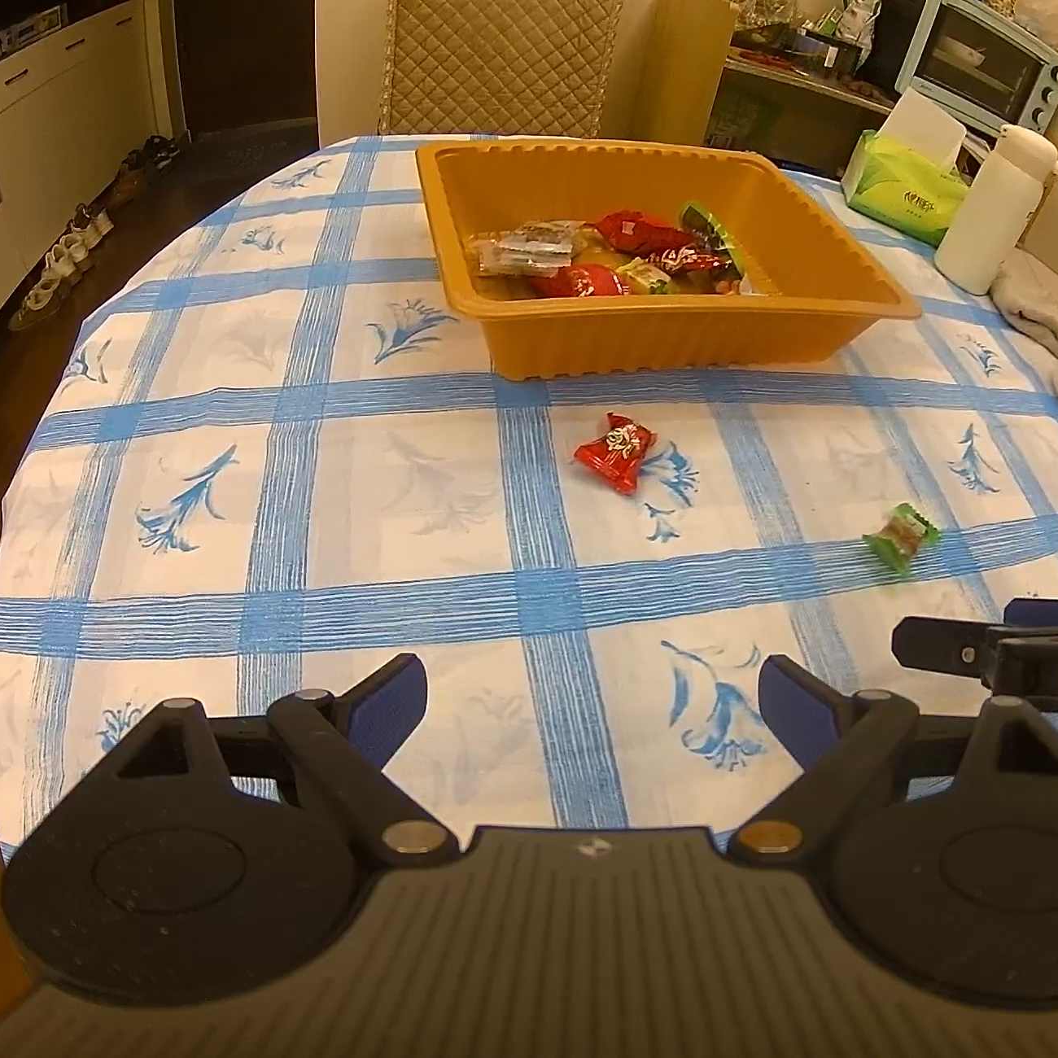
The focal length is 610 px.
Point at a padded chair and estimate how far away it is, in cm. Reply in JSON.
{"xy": [496, 64], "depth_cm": 89.5}
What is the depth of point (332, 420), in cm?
27.9
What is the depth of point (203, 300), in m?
0.319
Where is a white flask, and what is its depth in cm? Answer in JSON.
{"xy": [986, 217], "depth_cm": 44.6}
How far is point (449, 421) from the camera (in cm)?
29.0
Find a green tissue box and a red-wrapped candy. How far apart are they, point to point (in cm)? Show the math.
Green tissue box: at (906, 192), depth ≈ 51.8 cm
Red-wrapped candy: at (615, 452), depth ≈ 27.5 cm
Gap across the image ≈ 45.1 cm
Depth gap = 51.8 - 27.5 = 24.3 cm
Straight-line distance = √(gap across the image² + depth gap²) = √(45.1² + 24.3²) = 51.2 cm
